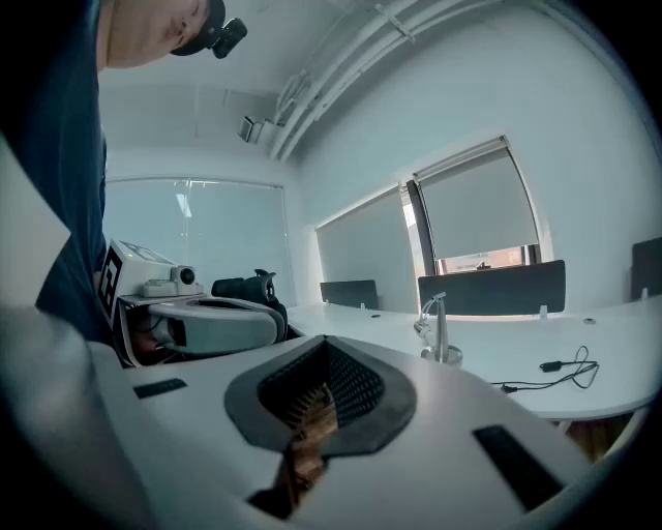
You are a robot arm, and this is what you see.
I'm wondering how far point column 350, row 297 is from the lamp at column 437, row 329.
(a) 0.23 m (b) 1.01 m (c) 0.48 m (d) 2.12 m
(b) 1.01 m
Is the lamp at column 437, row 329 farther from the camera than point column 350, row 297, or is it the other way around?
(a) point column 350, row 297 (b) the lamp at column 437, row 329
(a) point column 350, row 297
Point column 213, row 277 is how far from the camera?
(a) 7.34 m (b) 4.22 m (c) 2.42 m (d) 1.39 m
(d) 1.39 m
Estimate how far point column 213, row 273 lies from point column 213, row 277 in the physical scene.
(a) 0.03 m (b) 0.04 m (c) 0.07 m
(b) 0.04 m
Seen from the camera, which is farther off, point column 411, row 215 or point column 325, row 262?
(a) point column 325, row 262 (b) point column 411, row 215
(a) point column 325, row 262
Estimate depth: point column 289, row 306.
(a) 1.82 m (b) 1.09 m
(a) 1.82 m
